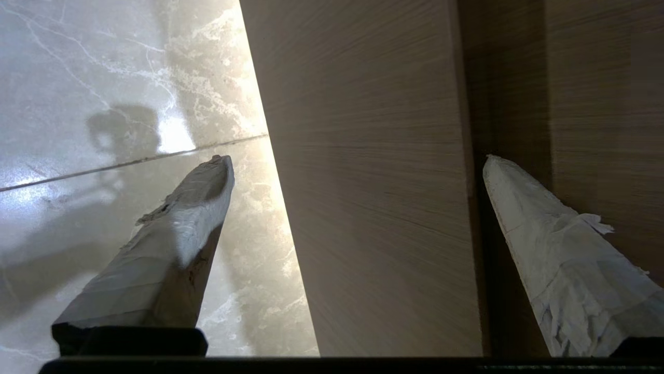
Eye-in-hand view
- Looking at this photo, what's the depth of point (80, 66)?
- 43.4 cm
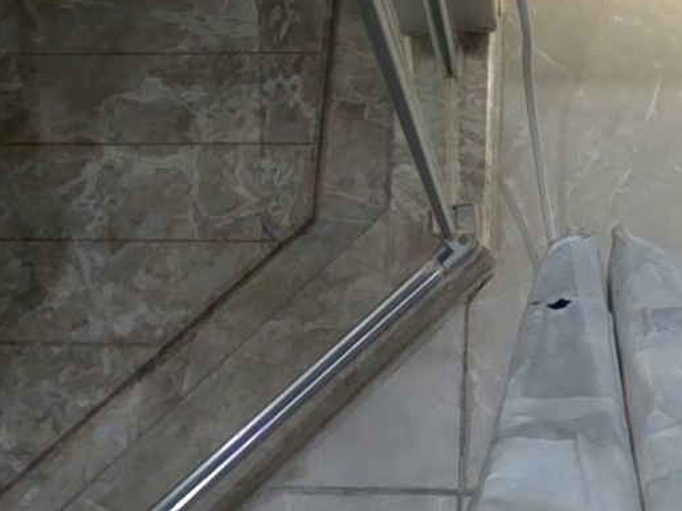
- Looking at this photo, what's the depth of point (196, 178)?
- 58.9 cm
